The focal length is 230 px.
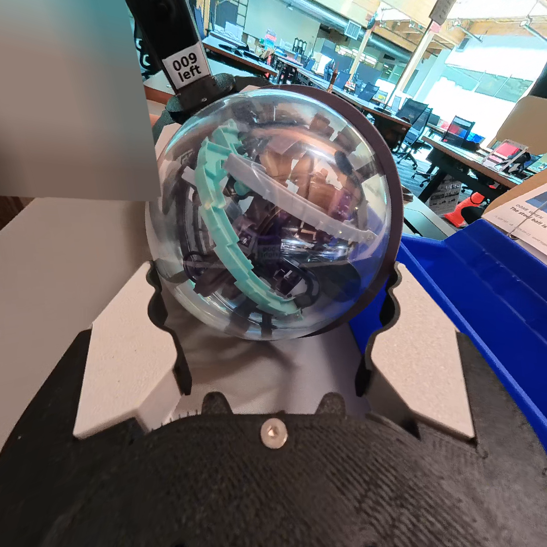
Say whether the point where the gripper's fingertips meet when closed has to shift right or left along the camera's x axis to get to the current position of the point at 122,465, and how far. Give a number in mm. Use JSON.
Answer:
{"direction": "left", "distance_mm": 29}

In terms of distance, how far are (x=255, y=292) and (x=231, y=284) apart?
0.015m

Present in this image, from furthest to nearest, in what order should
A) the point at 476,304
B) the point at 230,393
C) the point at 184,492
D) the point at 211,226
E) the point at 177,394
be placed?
1. the point at 476,304
2. the point at 230,393
3. the point at 211,226
4. the point at 177,394
5. the point at 184,492

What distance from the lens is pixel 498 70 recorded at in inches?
177.10

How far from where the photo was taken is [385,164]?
12.0 cm

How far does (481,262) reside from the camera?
299 mm

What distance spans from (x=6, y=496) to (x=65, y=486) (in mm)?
10

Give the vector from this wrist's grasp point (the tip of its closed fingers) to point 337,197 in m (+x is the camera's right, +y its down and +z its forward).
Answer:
(0.032, -0.024, -0.037)

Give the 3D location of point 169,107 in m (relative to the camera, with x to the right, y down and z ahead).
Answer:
(-0.102, -0.164, 0.226)

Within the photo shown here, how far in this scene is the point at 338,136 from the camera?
118 mm

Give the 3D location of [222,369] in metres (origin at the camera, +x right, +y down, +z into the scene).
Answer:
(-0.038, 0.072, 0.170)

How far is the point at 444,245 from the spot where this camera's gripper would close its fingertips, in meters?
0.319

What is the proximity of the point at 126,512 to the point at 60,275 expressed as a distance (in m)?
0.207

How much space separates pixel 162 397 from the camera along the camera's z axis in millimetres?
64

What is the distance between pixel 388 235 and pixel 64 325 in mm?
217

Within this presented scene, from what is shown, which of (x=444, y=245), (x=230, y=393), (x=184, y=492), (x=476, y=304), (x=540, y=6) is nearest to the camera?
(x=184, y=492)

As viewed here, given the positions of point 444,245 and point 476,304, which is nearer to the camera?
point 476,304

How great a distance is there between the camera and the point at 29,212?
216 millimetres

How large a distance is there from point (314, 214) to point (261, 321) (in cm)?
6.4

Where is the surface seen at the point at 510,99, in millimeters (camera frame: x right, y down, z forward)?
(4458, -3278, 4319)

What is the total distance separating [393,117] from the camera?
112.79 inches

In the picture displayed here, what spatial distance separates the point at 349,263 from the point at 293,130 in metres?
0.074

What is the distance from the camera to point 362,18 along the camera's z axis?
4.991 meters

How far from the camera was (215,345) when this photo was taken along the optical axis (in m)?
0.182

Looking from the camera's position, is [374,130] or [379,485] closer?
[379,485]

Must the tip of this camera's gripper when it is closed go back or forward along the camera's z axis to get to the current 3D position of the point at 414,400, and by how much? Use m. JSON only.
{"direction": "back", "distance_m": 0.093}

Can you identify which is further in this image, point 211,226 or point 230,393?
point 230,393
